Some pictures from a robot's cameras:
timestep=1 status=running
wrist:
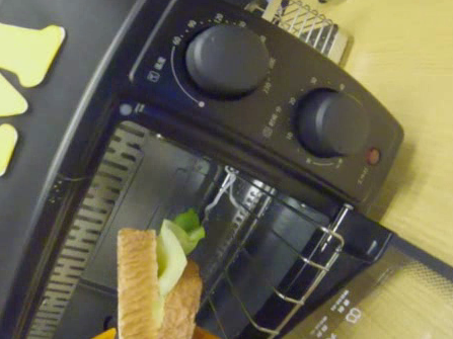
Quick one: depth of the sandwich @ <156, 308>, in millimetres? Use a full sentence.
From where the picture was taken, the sandwich @ <156, 308> is about 108 mm away.
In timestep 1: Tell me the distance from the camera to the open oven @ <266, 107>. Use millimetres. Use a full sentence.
Along the camera's viewing axis, the open oven @ <266, 107> is 149 mm out.
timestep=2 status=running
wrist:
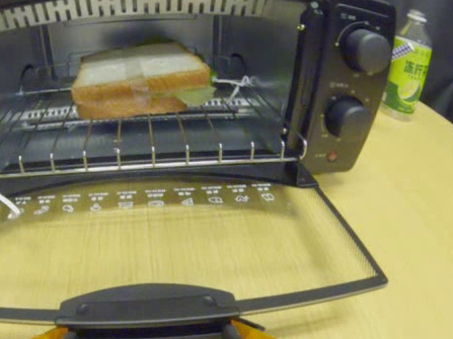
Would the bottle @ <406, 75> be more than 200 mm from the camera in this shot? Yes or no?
yes
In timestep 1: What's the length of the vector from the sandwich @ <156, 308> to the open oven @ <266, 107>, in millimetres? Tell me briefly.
Straight-line distance, the sandwich @ <156, 308> to the open oven @ <266, 107>: 110 mm.
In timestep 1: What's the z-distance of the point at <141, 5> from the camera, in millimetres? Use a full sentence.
The z-distance from the camera to the point at <141, 5> is 123 mm.
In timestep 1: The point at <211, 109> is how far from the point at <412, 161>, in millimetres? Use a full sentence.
Measured in 3D, the distance from the point at <412, 161> to the point at <211, 109> is 154 mm.
